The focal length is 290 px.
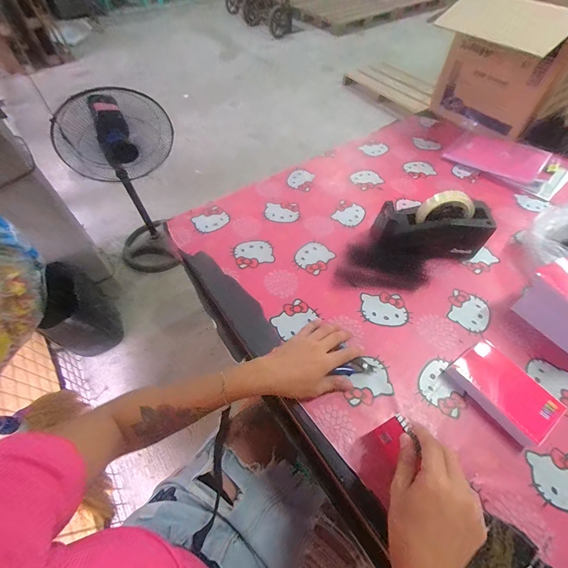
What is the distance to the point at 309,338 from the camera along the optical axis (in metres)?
0.46

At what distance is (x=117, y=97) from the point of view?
1142mm

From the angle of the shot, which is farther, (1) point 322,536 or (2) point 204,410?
(1) point 322,536

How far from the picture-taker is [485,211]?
555 mm

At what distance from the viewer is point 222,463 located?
0.52 meters

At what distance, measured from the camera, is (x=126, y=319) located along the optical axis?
1559 millimetres

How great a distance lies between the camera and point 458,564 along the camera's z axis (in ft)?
0.85

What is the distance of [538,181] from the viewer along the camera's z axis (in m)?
0.74

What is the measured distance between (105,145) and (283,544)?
146.8 centimetres

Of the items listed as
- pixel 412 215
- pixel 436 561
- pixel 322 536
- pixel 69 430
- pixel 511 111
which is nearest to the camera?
pixel 436 561

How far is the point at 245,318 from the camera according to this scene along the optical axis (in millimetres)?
533

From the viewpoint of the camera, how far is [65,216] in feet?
4.48

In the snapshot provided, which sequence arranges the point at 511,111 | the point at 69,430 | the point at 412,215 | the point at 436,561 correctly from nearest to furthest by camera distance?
1. the point at 436,561
2. the point at 69,430
3. the point at 412,215
4. the point at 511,111

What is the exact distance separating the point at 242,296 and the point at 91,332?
3.588 ft

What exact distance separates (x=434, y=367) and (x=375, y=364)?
98 millimetres

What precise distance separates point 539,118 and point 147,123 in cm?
140.6

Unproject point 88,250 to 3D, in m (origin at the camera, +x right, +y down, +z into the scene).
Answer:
(-1.001, -0.170, 1.500)

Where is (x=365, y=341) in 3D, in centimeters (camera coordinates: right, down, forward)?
(14.0, 9.9, 50.6)

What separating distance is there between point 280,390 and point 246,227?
38.0cm

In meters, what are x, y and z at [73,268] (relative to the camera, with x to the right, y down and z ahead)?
(-0.976, -0.072, 1.364)

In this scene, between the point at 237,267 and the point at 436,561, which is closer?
the point at 436,561

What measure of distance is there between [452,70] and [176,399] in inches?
45.95

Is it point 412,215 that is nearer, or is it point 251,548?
point 251,548
